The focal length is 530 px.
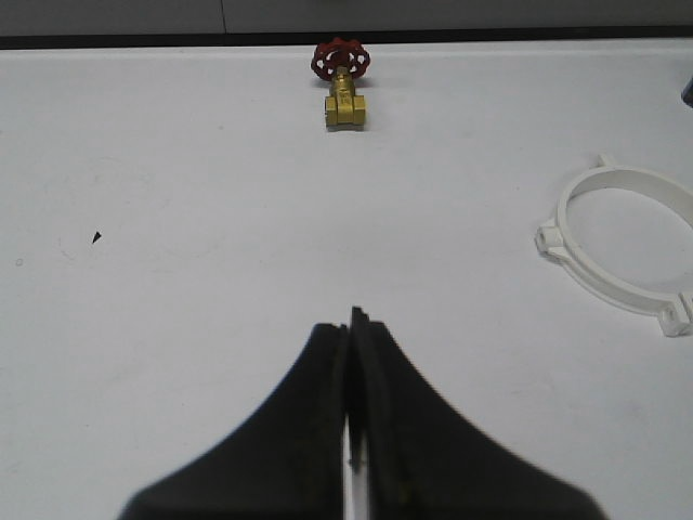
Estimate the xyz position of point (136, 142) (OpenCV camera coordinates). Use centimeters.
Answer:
(-17.4, -7.7, 44.2)

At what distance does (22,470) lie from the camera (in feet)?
0.951

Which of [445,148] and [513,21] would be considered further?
[513,21]

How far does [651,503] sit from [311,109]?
373 mm

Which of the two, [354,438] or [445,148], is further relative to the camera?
[445,148]

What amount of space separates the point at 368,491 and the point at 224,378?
0.264 meters

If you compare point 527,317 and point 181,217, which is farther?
point 181,217

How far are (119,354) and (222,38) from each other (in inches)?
13.23

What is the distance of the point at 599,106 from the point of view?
1.592 feet

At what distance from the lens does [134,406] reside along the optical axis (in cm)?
31.3

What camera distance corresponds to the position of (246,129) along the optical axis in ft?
1.495

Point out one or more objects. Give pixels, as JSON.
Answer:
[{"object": "ring", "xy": [623, 252]}]

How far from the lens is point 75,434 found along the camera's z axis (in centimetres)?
30.2

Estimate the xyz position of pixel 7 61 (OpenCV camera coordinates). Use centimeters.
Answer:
(-31.9, -16.4, 50.1)

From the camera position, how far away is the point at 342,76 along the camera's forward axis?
1.509 ft

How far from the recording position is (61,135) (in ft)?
1.454

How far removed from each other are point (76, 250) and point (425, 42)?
0.376 metres

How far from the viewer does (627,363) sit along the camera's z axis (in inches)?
13.31
